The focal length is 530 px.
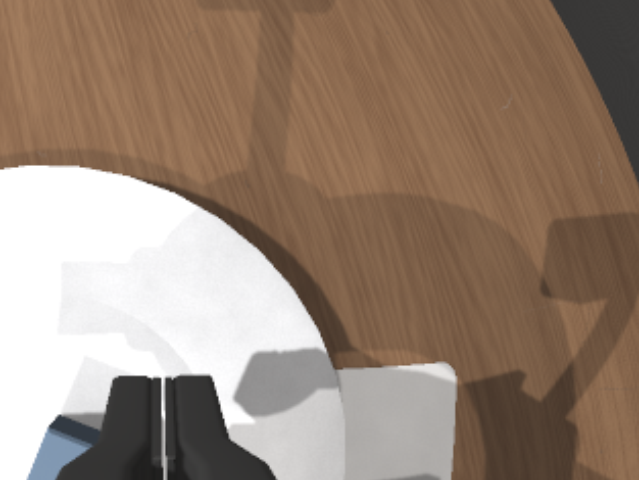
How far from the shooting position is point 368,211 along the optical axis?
8.74 inches

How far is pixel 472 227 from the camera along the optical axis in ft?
0.786

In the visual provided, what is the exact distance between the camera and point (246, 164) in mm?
207

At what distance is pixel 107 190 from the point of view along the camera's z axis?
171 millimetres

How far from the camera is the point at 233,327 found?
0.182 m

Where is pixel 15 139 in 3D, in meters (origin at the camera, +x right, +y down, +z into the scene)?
(-0.115, -0.036, 0.175)

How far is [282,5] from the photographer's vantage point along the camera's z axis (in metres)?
0.229

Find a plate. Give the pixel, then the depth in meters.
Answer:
(21, 346), 0.161 meters

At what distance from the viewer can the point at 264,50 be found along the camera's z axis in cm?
22.0

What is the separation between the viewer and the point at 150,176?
0.631 ft
